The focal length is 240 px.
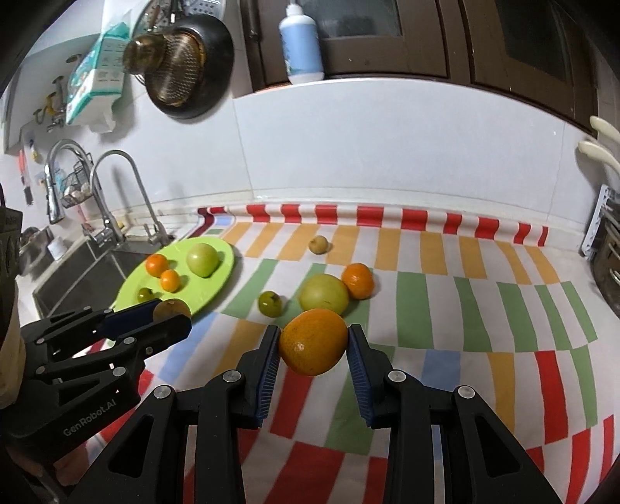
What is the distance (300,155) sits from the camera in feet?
1.224

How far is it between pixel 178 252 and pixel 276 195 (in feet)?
0.702

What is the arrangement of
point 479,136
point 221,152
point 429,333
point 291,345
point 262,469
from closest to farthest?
1. point 291,345
2. point 262,469
3. point 429,333
4. point 479,136
5. point 221,152

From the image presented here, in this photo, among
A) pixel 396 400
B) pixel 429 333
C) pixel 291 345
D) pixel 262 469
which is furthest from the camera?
pixel 429 333

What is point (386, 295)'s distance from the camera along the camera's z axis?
27.2cm

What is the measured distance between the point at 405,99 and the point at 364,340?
340mm

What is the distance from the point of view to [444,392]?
6.9 cm

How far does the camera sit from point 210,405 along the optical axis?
0.061 metres

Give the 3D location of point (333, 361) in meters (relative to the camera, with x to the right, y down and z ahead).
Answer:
(0.010, 0.044, 0.106)

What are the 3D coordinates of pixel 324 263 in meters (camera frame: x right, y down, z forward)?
(0.016, -0.005, 0.333)

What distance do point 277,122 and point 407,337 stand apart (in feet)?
1.210

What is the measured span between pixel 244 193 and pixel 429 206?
349mm

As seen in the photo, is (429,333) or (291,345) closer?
(291,345)

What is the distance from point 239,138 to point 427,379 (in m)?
0.456

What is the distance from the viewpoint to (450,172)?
12.34 inches

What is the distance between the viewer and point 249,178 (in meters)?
0.427

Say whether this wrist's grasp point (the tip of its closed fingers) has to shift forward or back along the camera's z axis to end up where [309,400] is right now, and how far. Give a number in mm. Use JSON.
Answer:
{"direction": "forward", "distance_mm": 56}

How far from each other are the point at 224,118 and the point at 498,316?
0.522 m

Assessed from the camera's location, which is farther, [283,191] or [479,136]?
[283,191]

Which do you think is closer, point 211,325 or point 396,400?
point 396,400

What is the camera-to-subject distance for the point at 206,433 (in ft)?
0.162

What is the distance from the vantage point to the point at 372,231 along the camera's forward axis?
1.255 ft

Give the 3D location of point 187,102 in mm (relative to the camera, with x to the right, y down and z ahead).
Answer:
(-226, -295, 309)

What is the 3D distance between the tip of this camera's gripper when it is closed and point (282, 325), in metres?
0.134

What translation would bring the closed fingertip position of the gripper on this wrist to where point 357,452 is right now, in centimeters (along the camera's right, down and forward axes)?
(3.3, 10.8, 1.3)

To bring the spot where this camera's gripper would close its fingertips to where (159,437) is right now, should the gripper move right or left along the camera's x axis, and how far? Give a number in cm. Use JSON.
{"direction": "left", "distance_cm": 4.5}

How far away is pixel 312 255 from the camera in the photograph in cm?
35.2
